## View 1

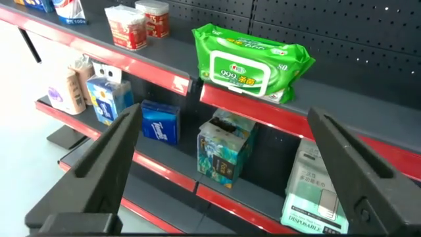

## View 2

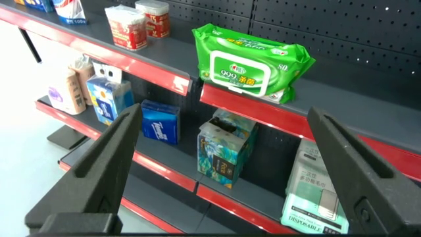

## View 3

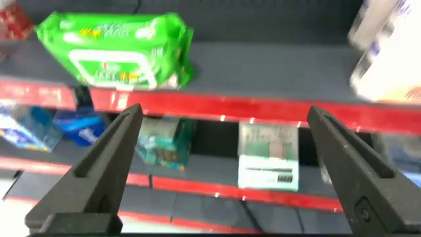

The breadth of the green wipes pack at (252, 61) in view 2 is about 10.4 cm.
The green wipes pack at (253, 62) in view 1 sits 36.8 cm from the camera.
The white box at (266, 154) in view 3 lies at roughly 63.0 cm from the camera.
